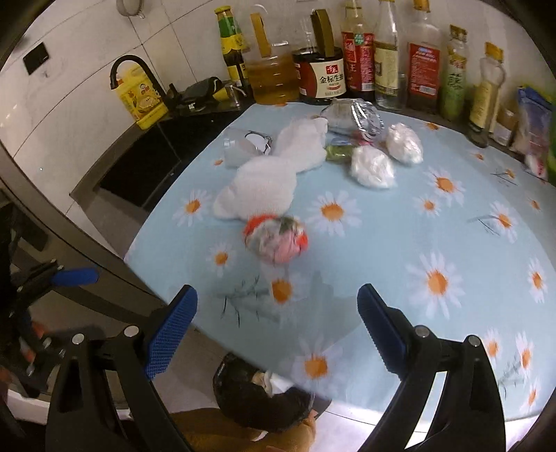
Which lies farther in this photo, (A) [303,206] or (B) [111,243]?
(B) [111,243]

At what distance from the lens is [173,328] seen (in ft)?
0.267

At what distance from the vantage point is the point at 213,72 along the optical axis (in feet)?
1.630

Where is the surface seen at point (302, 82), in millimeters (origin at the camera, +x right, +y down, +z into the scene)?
(53, -286, 339)

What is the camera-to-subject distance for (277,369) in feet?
0.497

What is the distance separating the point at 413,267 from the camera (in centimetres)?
16.8

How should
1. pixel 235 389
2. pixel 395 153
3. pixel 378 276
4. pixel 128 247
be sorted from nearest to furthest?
pixel 378 276
pixel 395 153
pixel 128 247
pixel 235 389

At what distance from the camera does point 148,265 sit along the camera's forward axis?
0.244m

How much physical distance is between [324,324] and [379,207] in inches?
5.34

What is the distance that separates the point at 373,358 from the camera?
0.450 feet

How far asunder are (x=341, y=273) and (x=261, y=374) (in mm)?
464

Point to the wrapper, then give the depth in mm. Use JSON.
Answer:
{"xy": [277, 239], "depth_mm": 177}

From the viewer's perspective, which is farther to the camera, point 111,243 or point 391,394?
point 111,243

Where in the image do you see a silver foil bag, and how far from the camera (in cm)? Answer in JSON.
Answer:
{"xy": [352, 116], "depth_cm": 23.8}

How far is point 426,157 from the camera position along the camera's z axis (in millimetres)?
235

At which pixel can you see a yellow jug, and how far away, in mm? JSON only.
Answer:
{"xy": [142, 100], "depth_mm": 513}

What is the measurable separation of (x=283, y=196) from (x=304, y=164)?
5.8 cm

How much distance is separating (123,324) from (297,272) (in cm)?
103.6

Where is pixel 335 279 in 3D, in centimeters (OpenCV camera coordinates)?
(5.4, 4.4, 18.4)

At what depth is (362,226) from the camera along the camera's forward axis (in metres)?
0.205
